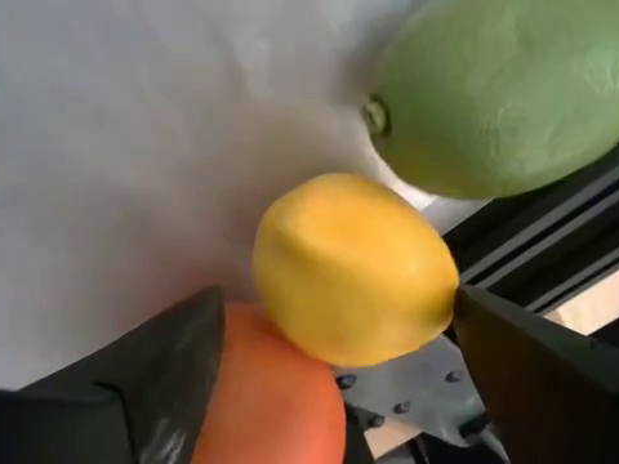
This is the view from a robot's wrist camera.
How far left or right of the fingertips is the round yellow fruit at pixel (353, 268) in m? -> Right by 0.002 meters.
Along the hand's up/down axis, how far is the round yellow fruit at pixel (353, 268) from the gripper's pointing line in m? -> Up by 0.015 meters.
